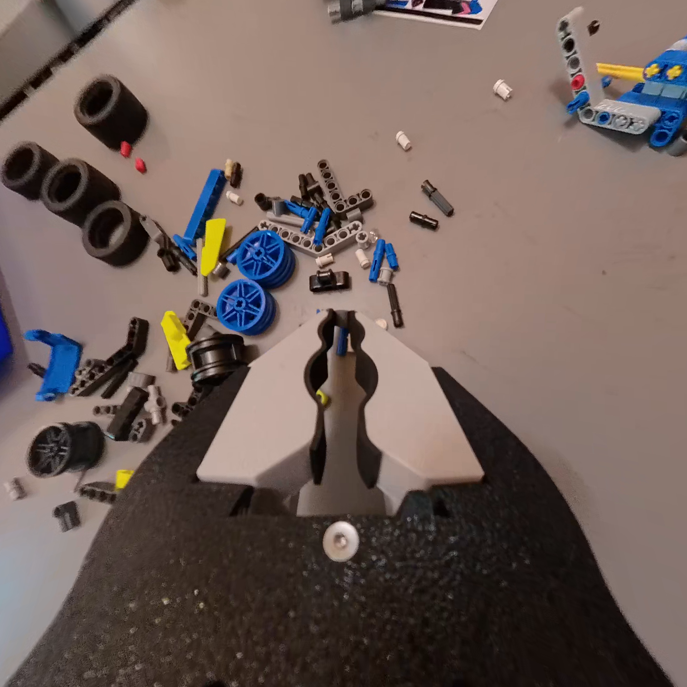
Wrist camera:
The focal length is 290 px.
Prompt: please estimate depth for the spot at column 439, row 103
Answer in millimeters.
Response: 174 millimeters.

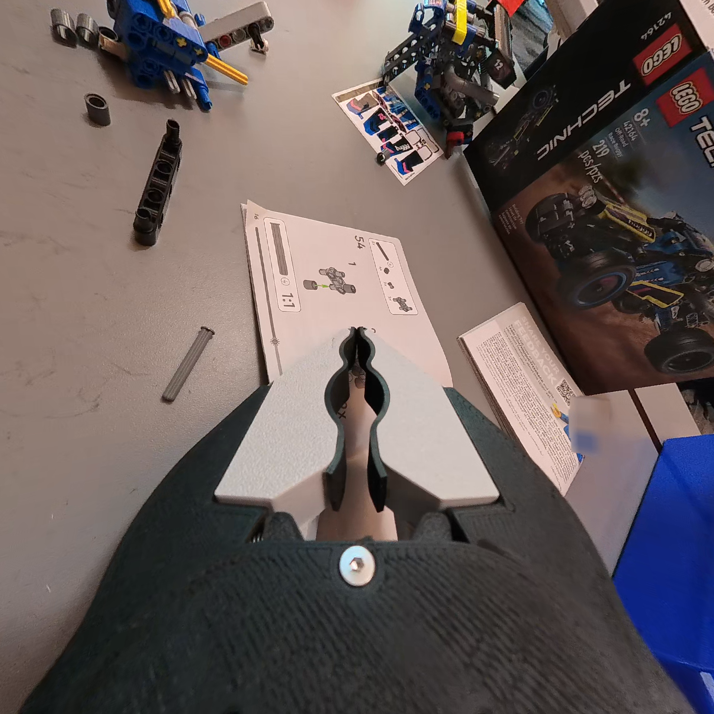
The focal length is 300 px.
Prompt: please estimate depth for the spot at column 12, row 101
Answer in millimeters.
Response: 113 millimeters.

